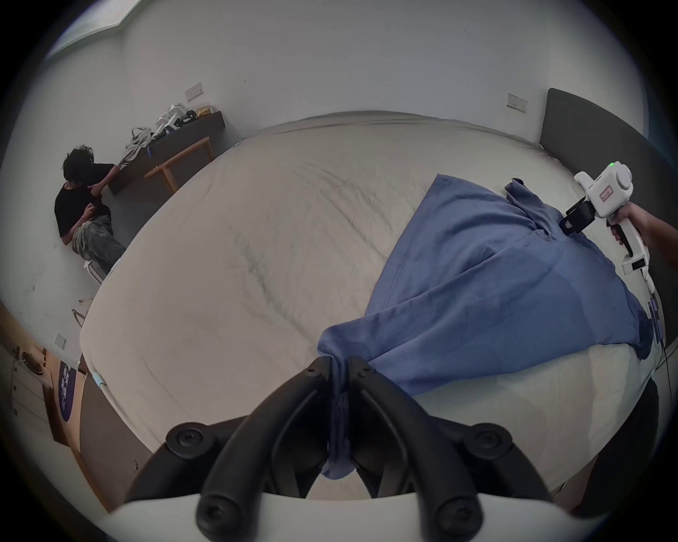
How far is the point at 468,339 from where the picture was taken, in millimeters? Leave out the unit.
135
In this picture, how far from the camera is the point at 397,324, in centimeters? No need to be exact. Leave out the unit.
17
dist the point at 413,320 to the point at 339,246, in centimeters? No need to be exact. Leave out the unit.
14
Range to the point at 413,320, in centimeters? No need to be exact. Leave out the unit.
16
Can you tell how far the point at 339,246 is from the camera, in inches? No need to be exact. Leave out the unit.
11
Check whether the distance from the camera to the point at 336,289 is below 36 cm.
Yes
